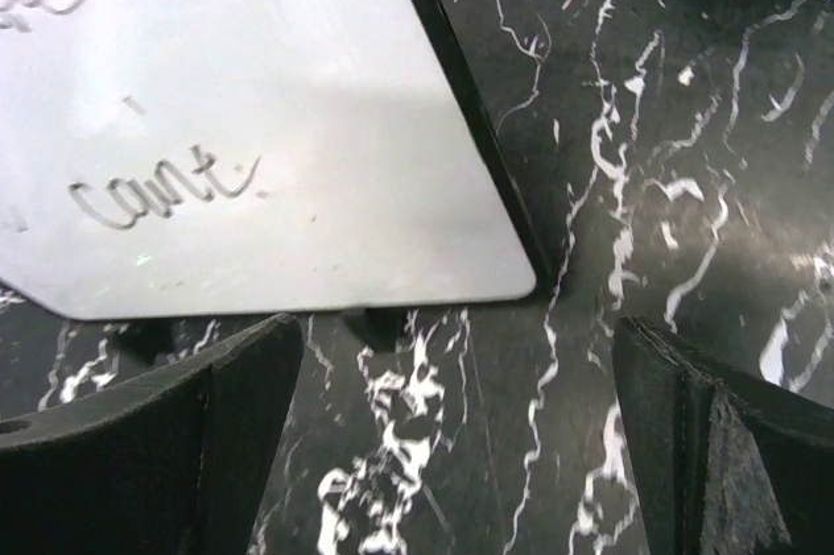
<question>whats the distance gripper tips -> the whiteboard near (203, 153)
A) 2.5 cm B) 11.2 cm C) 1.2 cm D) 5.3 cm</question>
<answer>B) 11.2 cm</answer>
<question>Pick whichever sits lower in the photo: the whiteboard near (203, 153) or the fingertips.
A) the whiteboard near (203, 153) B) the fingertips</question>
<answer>B) the fingertips</answer>
